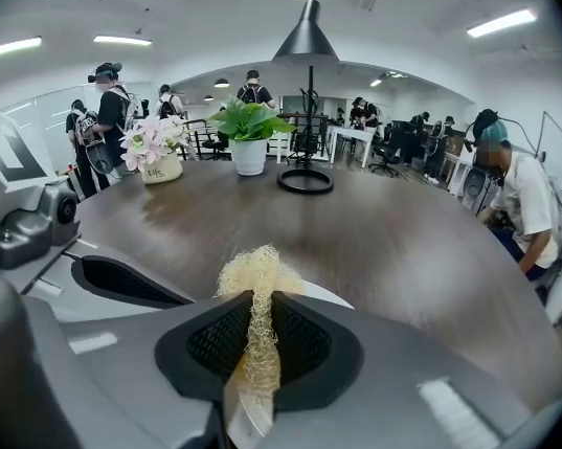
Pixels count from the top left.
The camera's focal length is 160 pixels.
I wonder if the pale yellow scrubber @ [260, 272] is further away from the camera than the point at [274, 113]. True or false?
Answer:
False.
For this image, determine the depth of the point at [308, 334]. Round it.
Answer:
About 7 cm from the camera.
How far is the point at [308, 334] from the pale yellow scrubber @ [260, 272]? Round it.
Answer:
It comes to 5 cm.
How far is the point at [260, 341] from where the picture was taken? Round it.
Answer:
I'd say 10 cm.
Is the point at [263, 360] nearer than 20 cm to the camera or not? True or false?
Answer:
True.
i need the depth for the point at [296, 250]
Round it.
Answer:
Approximately 20 cm.
